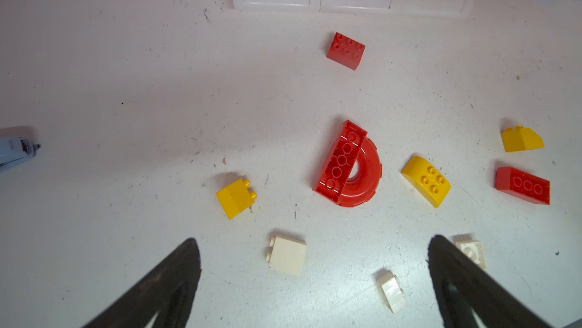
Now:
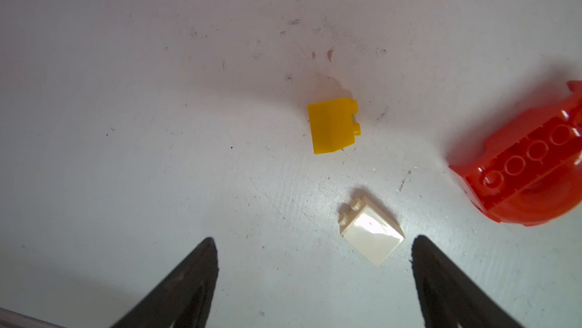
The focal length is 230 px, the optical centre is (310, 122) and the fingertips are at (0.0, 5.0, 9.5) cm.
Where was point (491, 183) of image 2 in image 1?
[331, 186]
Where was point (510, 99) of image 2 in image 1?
[325, 141]
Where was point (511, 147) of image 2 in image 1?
[328, 164]
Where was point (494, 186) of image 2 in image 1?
[334, 188]
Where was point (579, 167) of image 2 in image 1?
[368, 158]
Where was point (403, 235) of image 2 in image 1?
[307, 245]
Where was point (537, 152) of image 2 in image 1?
[342, 161]
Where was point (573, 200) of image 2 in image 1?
[377, 175]
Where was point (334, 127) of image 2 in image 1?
[237, 199]
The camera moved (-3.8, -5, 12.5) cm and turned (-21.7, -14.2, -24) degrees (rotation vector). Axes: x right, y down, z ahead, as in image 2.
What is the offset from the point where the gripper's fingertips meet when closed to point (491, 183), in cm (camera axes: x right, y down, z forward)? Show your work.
Same point in image 1: (331, 186)
Lens distortion: small
Corrected for the turn = (331, 186) rotated by (21.7, 14.2, 24) degrees = (378, 115)
Parallax in x = 378 - 491 = -113 px
Pixels from centre = 378 - 310 = 68 px
Depth = (focal length * move right - pixels from centre * move ahead) / parallax = (230 * (-3.8) - 68 * 12.5) / (-113) = (-874 - 850) / (-113) = -1724 / (-113) = 15.3 cm
Right of the camera ~ 12.1 cm
Down from the camera ~ 3.8 cm
From the fingertips = (right, down, depth) - fingertips = (12.1, 3.8, 15.3) - (0.0, 5.0, 9.5) = (12.1, -1.2, 5.8) cm
Between the fingers? no
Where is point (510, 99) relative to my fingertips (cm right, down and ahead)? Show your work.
Same point in image 1: (325, 141)
Lens distortion: small
Corrected for the turn = (325, 141) rotated by (21.7, 14.2, 24) degrees = (394, 71)
Parallax in x = 394 - 510 = -116 px
Pixels from centre = 394 - 310 = 84 px
Depth = (focal length * move right - pixels from centre * move ahead) / parallax = (230 * (-3.8) - 84 * 12.5) / (-116) = (-874 - 1050) / (-116) = -1924 / (-116) = 16.6 cm
Right of the camera ~ 14.4 cm
Down from the camera ~ -1.5 cm
From the fingertips = (right, down, depth) - fingertips = (14.4, -1.5, 16.6) - (0.0, 5.0, 9.5) = (14.4, -6.5, 7.1) cm
Between the fingers? no
